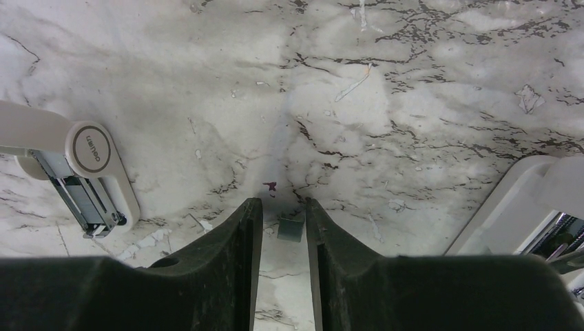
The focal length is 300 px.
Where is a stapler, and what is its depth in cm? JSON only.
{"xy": [63, 151], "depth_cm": 12.1}
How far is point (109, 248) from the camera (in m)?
0.182
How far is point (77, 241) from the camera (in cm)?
18.1
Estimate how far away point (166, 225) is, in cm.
16.8
